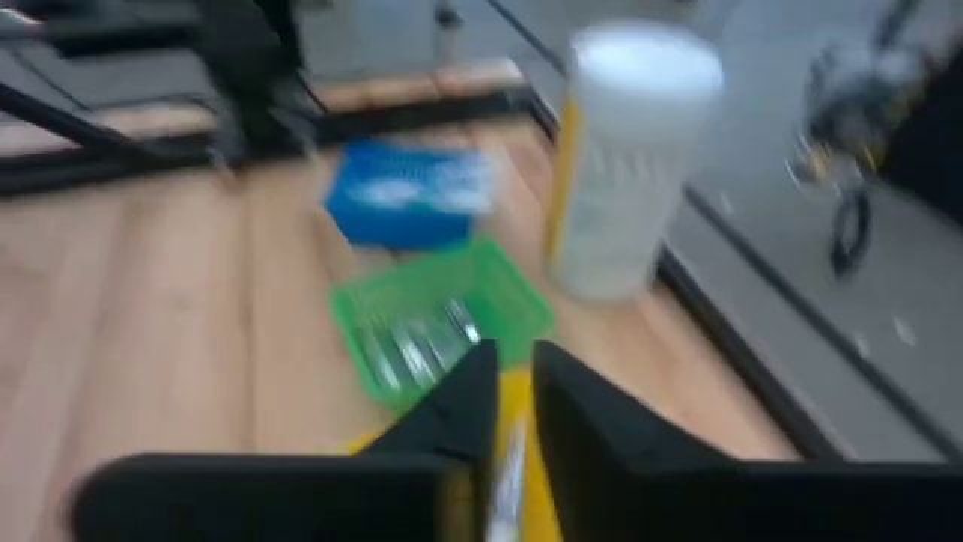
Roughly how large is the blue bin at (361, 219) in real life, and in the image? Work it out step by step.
True span ≈ 16.6 cm
Opposite edges: (328, 188), (490, 206)
Apparent span = sqrt((490 - 328)^2 + (206 - 188)^2) = 163 px
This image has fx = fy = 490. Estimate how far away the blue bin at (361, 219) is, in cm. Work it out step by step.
Distance = focal length * true span / apparent span = 490 * 16.6 / 163 = 49.9 cm
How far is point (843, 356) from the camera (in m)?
1.404
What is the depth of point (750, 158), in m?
2.114
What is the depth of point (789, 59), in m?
2.817
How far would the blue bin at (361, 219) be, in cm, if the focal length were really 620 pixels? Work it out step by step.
Distance = focal length * true span / apparent span = 620 * 16.6 / 163 = 63.1 cm
